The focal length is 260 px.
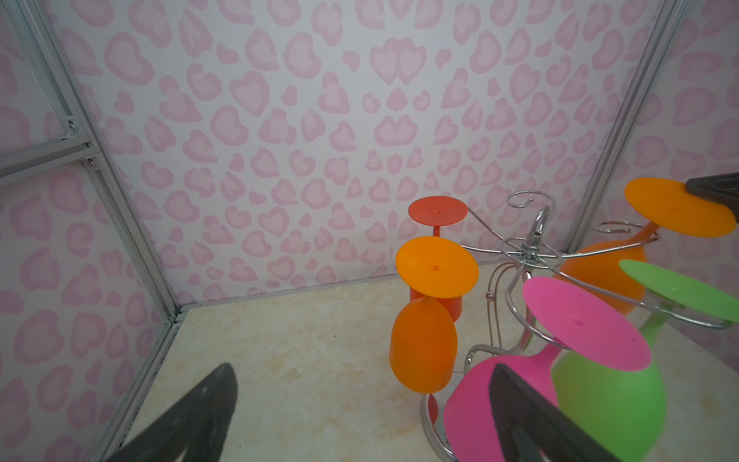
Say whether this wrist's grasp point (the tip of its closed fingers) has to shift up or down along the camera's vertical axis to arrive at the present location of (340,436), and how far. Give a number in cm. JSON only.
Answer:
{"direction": "down", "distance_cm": 26.1}

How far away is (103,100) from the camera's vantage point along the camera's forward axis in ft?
1.539

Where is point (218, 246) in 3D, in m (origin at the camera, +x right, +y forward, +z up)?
(-0.347, 0.637, -0.034)

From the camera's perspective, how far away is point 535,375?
0.207m

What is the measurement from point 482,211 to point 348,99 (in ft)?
1.529

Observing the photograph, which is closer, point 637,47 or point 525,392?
point 525,392

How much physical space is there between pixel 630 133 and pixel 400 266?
2.721 feet

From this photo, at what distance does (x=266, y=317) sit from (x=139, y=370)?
281 mm

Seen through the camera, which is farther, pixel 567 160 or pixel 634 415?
pixel 567 160

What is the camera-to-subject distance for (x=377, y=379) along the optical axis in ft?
1.628

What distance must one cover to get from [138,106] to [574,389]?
0.766 m

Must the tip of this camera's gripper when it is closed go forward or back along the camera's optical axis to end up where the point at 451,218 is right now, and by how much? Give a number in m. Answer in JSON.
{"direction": "forward", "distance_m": 0.231}

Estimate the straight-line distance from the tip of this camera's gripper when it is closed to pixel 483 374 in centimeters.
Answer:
20.4

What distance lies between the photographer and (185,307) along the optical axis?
685mm

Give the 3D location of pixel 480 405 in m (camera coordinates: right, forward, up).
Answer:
(0.110, 0.234, -0.148)

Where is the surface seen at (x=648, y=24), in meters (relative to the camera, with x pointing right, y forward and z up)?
(0.650, 0.581, 0.433)

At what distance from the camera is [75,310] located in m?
0.444

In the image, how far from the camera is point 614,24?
569 mm

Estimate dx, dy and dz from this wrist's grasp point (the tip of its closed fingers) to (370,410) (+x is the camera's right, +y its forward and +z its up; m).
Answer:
(0.020, 0.356, -0.241)

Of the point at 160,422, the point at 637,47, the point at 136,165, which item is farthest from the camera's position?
the point at 637,47

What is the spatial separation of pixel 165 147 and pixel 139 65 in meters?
0.133

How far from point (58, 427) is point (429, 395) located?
592 millimetres

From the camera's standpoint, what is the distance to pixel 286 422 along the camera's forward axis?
0.438m

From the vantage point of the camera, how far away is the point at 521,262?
0.260m

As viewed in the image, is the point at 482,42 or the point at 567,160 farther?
the point at 567,160

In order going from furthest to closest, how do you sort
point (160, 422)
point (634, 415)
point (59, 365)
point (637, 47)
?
point (637, 47) > point (59, 365) > point (634, 415) > point (160, 422)

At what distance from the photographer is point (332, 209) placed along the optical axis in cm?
65.1
